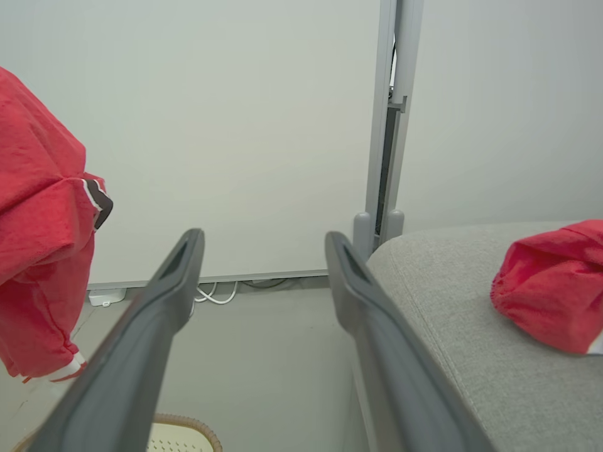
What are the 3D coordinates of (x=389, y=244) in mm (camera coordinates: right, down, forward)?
(129, 27, 474)

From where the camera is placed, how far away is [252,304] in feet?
2.716

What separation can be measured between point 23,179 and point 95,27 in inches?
21.84

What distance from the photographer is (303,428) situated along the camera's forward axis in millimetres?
550

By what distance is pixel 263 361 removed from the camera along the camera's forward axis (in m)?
0.671

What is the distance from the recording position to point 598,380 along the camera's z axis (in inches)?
9.19

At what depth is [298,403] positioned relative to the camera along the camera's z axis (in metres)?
0.590

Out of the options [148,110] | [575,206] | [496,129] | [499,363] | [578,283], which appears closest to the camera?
[578,283]

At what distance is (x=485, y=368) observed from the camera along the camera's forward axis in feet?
0.860

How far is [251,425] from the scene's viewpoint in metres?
0.549

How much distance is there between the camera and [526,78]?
646mm

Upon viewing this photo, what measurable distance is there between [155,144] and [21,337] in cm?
52.0

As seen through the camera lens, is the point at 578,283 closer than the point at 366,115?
Yes

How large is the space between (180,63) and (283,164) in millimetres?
287

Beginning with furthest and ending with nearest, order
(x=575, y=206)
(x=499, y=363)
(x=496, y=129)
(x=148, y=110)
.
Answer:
(x=575, y=206) > (x=496, y=129) > (x=148, y=110) > (x=499, y=363)

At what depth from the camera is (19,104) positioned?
0.159m

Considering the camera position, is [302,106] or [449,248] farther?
[302,106]

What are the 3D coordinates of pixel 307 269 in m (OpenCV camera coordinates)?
(0.014, 0.114, 0.824)

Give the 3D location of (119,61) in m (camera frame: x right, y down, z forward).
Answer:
(-0.352, -0.321, 0.548)

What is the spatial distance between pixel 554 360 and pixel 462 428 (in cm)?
27.1

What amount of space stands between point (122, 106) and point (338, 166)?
0.475 metres

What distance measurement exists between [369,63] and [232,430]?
739 millimetres

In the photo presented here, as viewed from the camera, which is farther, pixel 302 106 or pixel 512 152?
pixel 512 152
